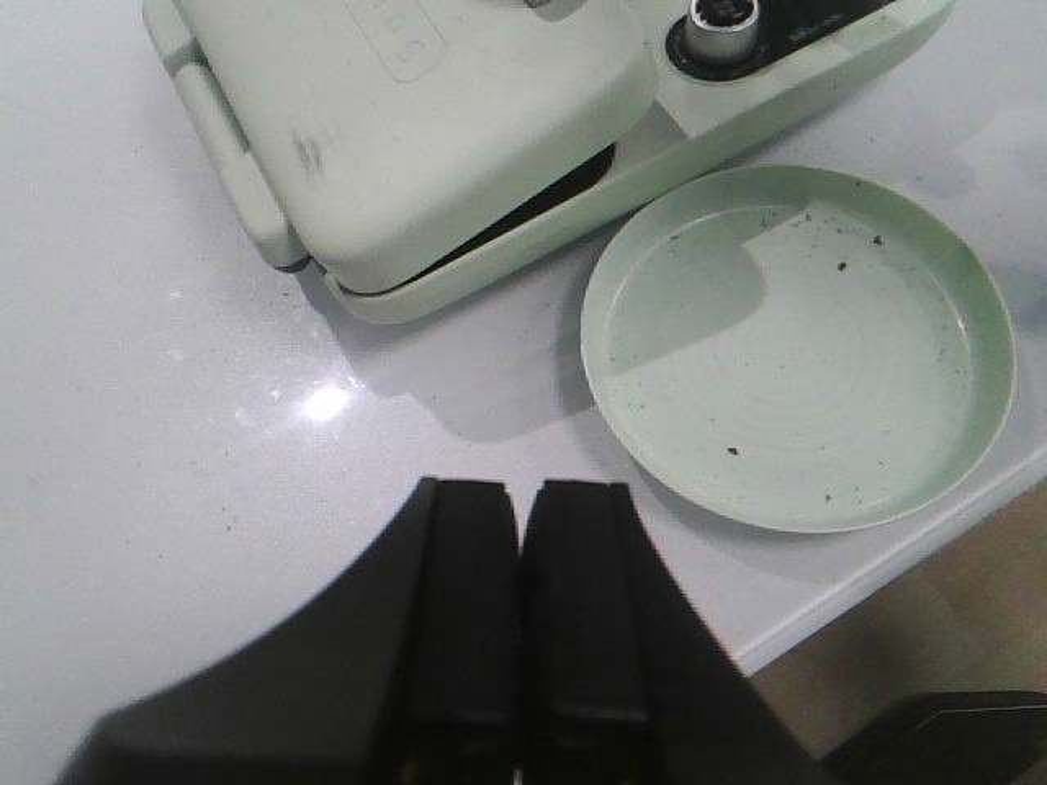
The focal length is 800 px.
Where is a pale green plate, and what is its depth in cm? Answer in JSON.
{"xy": [797, 344], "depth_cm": 37.0}
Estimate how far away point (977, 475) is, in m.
0.339
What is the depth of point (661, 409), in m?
0.364
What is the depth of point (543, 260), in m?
0.413
